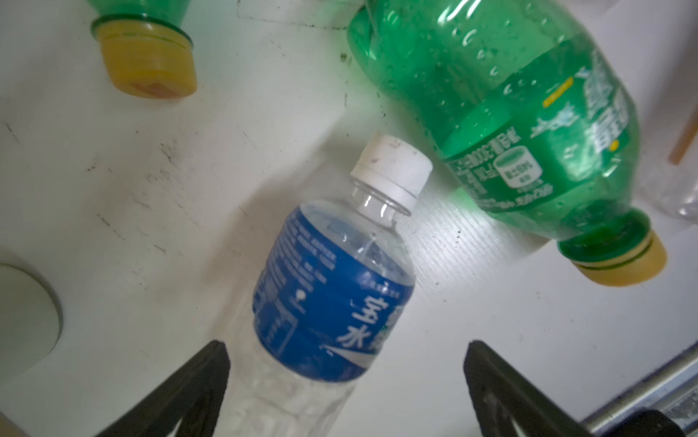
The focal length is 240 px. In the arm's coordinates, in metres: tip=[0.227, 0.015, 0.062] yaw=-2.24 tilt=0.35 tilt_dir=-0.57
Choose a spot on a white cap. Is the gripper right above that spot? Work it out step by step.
White cap: at (393, 170)
Spot straight below the gripper: (345, 359)
Gap right in the picture ≈ 0.019 m
Gap up in the picture ≈ 0.068 m
Picture right, in the arm's axes = (cos(yaw), sin(yaw)) = (cos(-2.24), sin(-2.24)) = (-0.620, -0.784)
Picture up, in the arm's axes = (-sin(yaw), cos(yaw)) = (0.784, -0.620)
Move = gap right × picture right + gap up × picture up = 0.019 × (-0.620, -0.784) + 0.068 × (0.784, -0.620) = (0.042, -0.057) m
Target = tip + move = (0.227, 0.015) + (0.042, -0.057) = (0.269, -0.042) m
Distance to move = √(0.042² + (-0.057)²) = 0.071 m
Lined up (within 0.02 m)? 0.071 ≥ 0.02, so no
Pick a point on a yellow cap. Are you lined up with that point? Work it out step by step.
Yellow cap: at (624, 269)
Spot straight below the gripper: (345, 359)
Gap right in the picture ≈ 0.121 m
Gap up in the picture ≈ 0.029 m
Picture right, in the arm's axes = (cos(yaw), sin(yaw)) = (cos(-2.24), sin(-2.24)) = (-0.620, -0.784)
Picture up, in the arm's axes = (-sin(yaw), cos(yaw)) = (0.784, -0.620)
Move = gap right × picture right + gap up × picture up = 0.121 × (-0.620, -0.784) + 0.029 × (0.784, -0.620) = (-0.052, -0.113) m
Target = tip + move = (0.227, 0.015) + (-0.052, -0.113) = (0.175, -0.098) m
Distance to move = √((-0.052)² + (-0.113)²) = 0.124 m
Lined up (within 0.02 m)? 0.124 ≥ 0.02, so no
